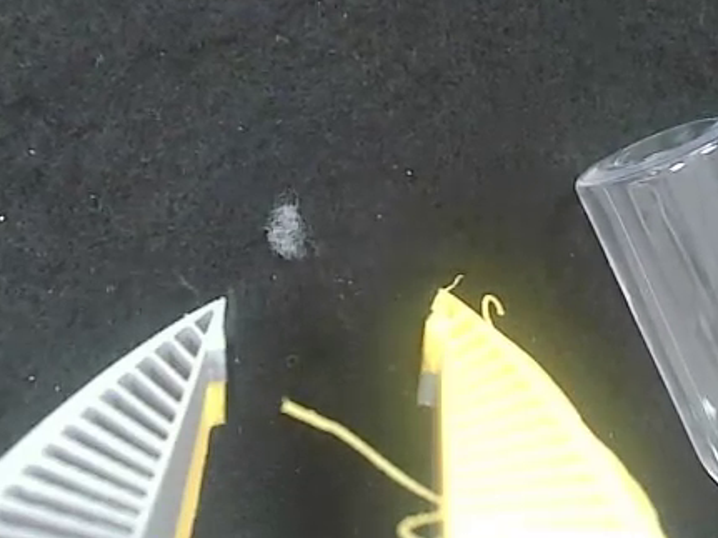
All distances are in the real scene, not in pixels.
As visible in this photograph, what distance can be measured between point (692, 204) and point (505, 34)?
2.39 inches

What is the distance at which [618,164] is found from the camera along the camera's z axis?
7.28 inches

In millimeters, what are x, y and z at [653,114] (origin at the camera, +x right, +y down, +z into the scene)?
(78, -41, 204)

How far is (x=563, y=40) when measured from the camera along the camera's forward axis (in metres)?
0.195

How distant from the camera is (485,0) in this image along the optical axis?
0.188 meters

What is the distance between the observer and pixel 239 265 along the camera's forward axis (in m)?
0.169

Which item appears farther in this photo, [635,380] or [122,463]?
[635,380]

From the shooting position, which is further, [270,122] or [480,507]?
[270,122]

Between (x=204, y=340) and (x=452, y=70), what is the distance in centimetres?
10.1

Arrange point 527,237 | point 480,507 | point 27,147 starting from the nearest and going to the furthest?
1. point 480,507
2. point 27,147
3. point 527,237

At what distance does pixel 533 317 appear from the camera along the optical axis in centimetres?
19.5

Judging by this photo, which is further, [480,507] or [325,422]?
[325,422]

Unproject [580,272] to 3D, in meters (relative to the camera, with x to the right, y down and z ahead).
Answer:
(0.057, 0.001, 0.199)

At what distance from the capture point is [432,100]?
0.603ft

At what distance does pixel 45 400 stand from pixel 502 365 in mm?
97

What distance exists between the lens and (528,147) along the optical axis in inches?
7.58

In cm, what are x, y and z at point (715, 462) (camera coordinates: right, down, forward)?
(8.9, 4.8, 20.0)

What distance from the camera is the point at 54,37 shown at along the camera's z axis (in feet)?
0.512

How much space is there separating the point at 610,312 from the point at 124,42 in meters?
0.138

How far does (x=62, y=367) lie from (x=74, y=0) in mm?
78

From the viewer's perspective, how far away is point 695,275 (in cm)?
17.8

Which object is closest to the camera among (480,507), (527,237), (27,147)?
(480,507)

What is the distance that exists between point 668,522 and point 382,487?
0.265 feet
